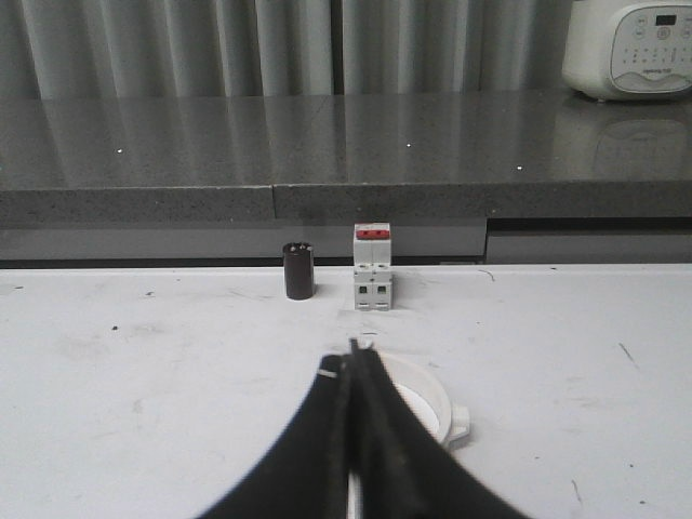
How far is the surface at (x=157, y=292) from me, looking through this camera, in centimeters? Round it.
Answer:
55 centimeters
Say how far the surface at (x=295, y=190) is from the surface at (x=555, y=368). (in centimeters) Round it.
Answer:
30 centimeters
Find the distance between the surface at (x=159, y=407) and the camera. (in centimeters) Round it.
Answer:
39 centimeters
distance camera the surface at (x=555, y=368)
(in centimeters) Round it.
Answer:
42 centimeters
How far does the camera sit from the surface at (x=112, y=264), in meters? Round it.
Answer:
0.61 meters
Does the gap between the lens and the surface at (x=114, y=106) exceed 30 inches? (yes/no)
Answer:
Yes
